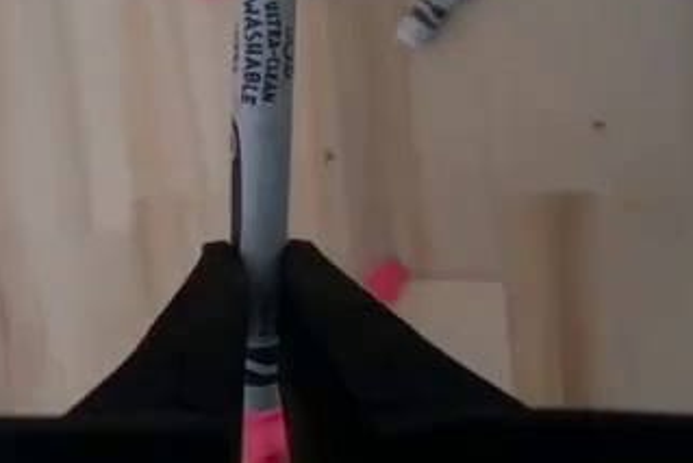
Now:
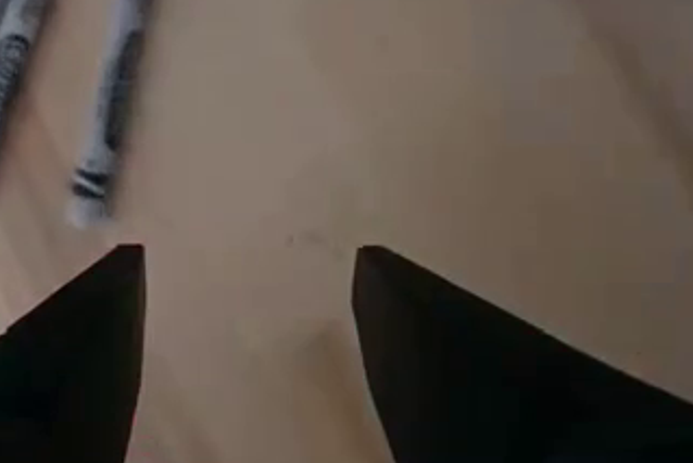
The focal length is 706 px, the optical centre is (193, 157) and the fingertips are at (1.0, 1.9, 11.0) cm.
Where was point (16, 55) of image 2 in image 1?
out of view
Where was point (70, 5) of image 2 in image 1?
out of view
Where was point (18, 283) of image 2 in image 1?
[325, 68]
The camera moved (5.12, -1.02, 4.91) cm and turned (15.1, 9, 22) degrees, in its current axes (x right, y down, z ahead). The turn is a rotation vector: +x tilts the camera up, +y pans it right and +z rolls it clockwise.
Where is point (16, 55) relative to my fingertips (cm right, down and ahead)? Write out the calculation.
Same point in image 1: out of view, so can't triangulate
Depth ≈ 17.9 cm
Right of the camera = (x - centre x) × depth / focal length = (16 - 193) × 17.9 / 706 = -4.5 cm
Down from the camera = (y - centre y) × depth / focal length = (55 - 157) × 17.9 / 706 = -2.6 cm
From the fingertips = (right, down, depth) - fingertips = (-4.5, -2.6, 17.9) - (1.0, 1.9, 11.0) = (-5.5, -4.5, 6.9) cm
If I closed now, would that point be between the fingertips? no
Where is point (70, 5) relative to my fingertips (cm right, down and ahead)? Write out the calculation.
Same point in image 1: out of view, so can't triangulate
Depth ≈ 17.5 cm
Right of the camera = (x - centre x) × depth / focal length = (70 - 193) × 17.5 / 706 = -3.0 cm
Down from the camera = (y - centre y) × depth / focal length = (5 - 157) × 17.5 / 706 = -3.8 cm
From the fingertips = (right, down, depth) - fingertips = (-3.0, -3.8, 17.5) - (1.0, 1.9, 11.0) = (-4.0, -5.7, 6.5) cm
If I closed now, would that point be between the fingertips? no
